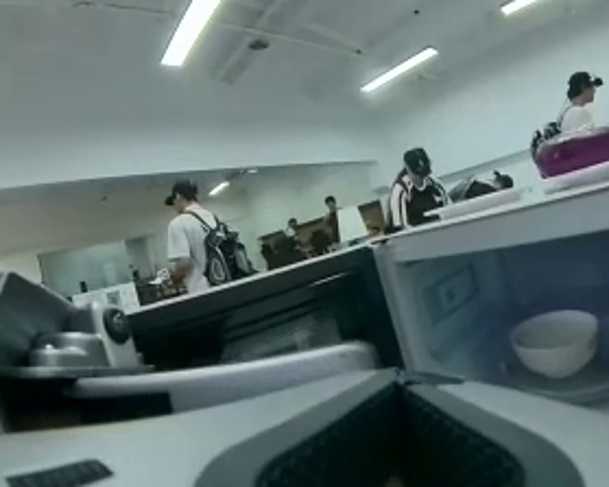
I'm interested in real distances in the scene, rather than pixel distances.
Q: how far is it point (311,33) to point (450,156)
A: About 256cm.
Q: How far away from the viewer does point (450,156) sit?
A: About 430cm.
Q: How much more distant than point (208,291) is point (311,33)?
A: About 310cm.
